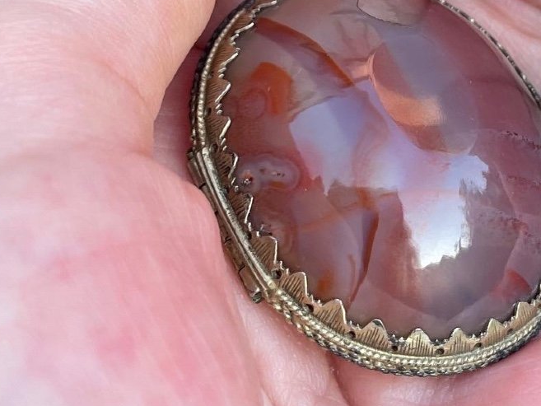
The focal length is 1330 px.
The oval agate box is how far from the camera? Looks like 12.8 centimeters.
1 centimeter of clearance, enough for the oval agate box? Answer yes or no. No.
